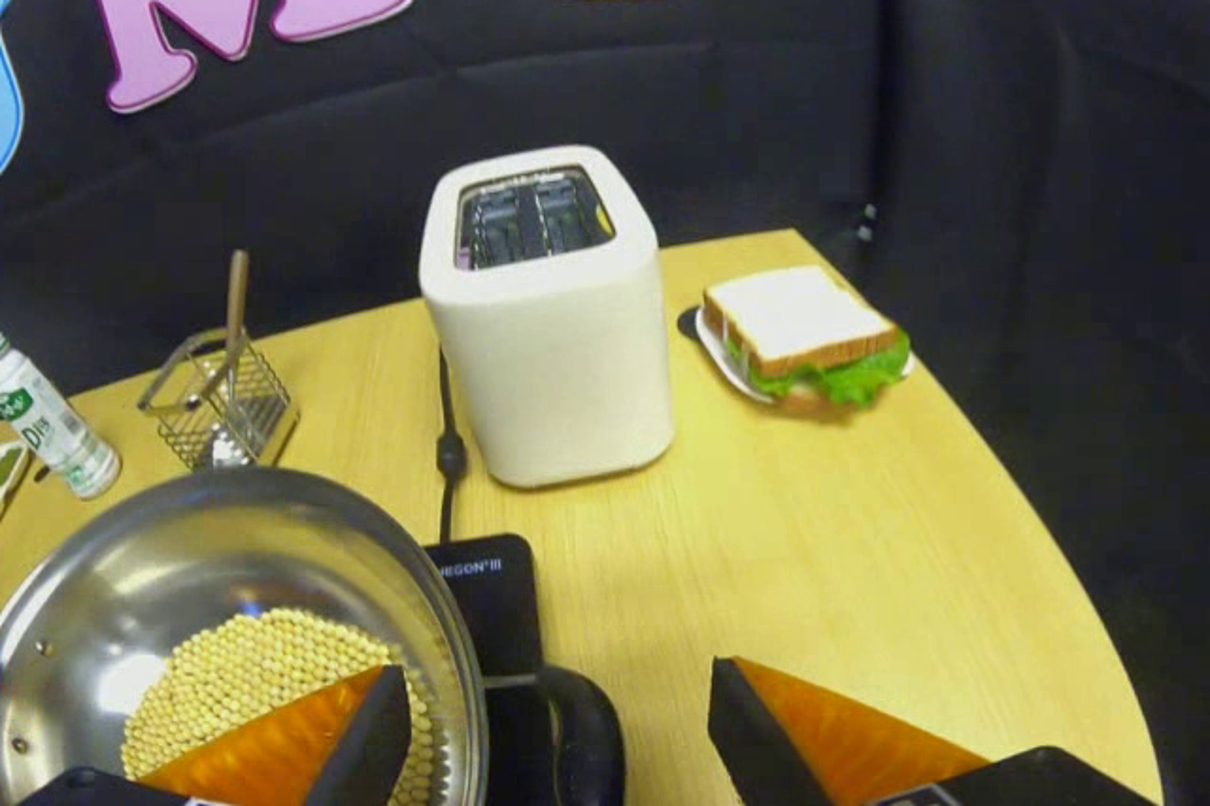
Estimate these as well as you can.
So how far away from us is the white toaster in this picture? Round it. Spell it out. twenty-nine centimetres
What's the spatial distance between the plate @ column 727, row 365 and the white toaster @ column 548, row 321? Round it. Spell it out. eighteen centimetres
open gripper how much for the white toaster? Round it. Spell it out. twelve centimetres
